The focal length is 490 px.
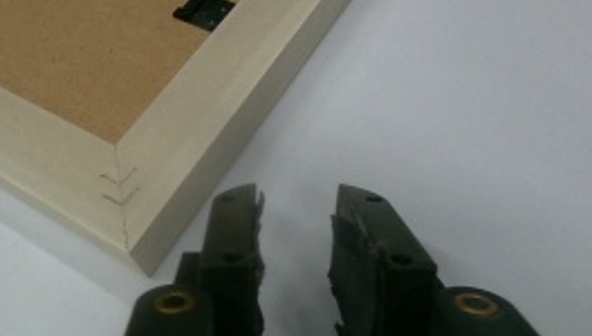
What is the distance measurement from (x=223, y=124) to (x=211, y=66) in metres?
0.02

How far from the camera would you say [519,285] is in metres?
0.13

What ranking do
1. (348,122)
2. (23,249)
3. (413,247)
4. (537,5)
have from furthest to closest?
(537,5) > (348,122) > (23,249) > (413,247)

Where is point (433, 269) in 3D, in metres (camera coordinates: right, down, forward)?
(0.020, 0.015, 0.073)

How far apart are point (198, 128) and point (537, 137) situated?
0.10m

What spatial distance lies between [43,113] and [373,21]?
112mm

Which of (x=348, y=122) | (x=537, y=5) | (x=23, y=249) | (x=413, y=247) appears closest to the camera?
(x=413, y=247)

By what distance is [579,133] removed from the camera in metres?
0.15

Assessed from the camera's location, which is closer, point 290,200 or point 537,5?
point 290,200

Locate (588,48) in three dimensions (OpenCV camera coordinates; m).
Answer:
(0.093, -0.038, 0.169)

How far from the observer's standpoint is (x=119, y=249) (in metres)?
0.10

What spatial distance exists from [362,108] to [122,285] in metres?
0.09

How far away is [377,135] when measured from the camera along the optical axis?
15.1cm

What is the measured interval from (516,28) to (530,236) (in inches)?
3.04

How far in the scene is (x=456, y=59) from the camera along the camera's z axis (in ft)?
0.55

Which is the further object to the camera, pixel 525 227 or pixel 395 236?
pixel 525 227

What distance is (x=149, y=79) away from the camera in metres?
0.16

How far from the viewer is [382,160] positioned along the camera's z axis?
0.479 feet

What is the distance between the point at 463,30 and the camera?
0.17m

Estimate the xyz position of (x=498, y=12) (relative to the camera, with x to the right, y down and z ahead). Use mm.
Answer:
(69, -53, 178)

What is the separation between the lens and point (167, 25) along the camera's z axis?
0.17 meters

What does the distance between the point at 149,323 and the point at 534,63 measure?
0.491 feet

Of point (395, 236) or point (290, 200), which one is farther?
point (290, 200)
